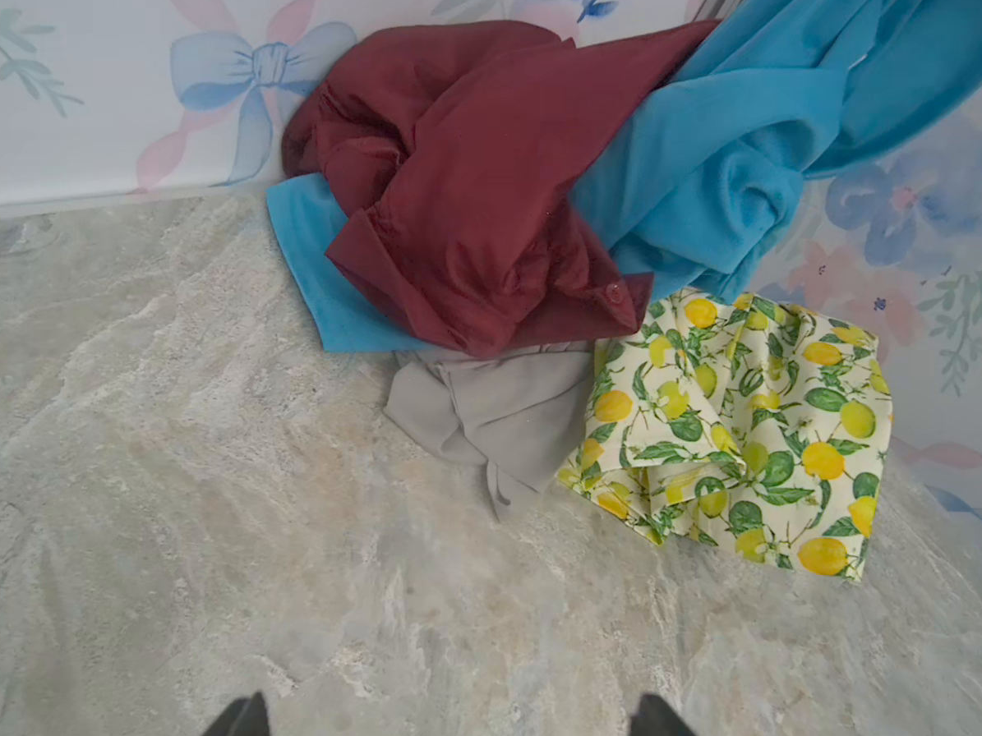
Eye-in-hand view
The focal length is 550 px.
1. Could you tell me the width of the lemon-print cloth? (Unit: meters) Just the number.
0.177
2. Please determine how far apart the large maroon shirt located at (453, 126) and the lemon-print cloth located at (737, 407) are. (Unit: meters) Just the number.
0.260
